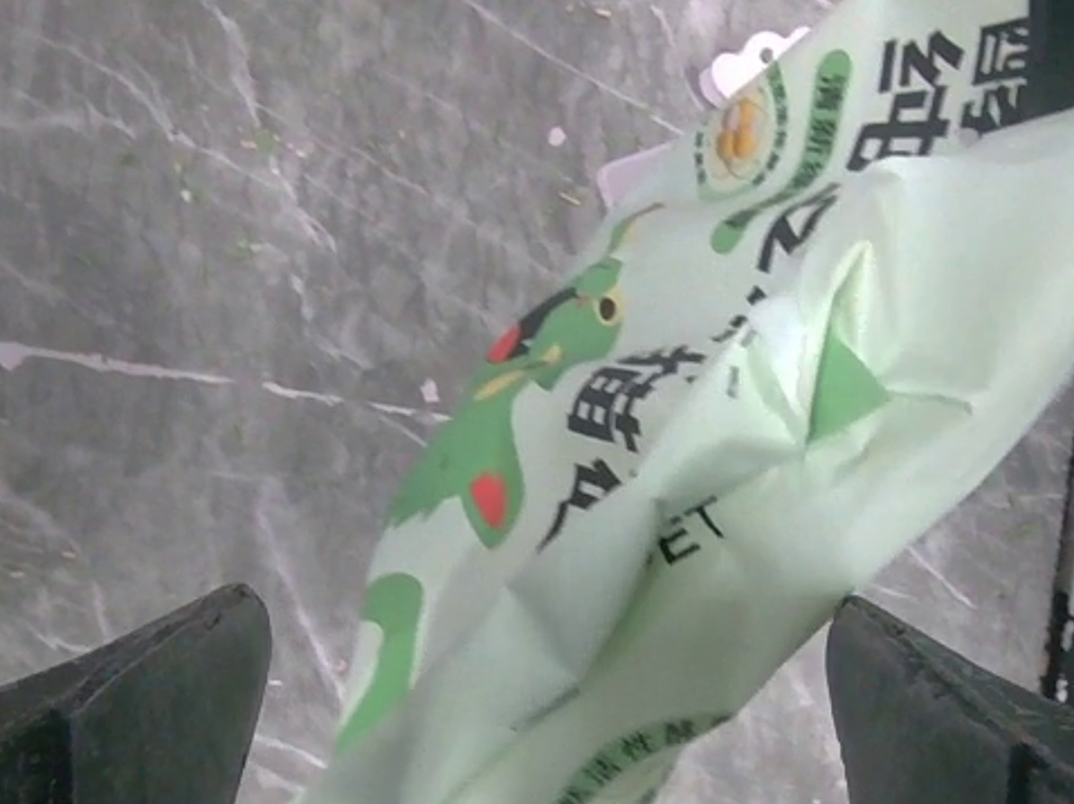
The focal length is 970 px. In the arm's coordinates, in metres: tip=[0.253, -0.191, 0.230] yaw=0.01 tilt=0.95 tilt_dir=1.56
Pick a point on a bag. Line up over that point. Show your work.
Bag: at (816, 329)
Going straight down, the gripper lands at: (546, 611)
Gap right in the image ≈ 0.036 m
Gap up in the image ≈ 0.040 m
Image right, in the arm's axes = (cos(yaw), sin(yaw)) = (cos(0.01), sin(0.01)) = (1.000, 0.010)
Image up, in the arm's axes = (-sin(yaw), cos(yaw)) = (-0.010, 1.000)
Move = gap right × image right + gap up × image up = 0.036 × (1.000, 0.010) + 0.040 × (-0.010, 1.000) = (0.036, 0.040) m
Target = tip + move = (0.253, -0.191) + (0.036, 0.040) = (0.289, -0.151) m
Distance to move = √(0.036² + 0.040²) = 0.054 m
Lined up before the move (within 0.02 m)? 0.054 ≥ 0.02, so no
